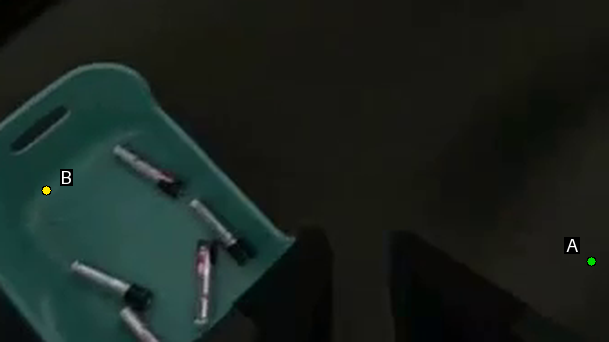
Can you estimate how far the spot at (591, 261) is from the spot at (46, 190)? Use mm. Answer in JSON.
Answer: {"value_mm": 295}
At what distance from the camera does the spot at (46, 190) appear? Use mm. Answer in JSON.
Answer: {"value_mm": 308}
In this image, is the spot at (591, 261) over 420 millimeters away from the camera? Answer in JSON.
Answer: {"value": false}
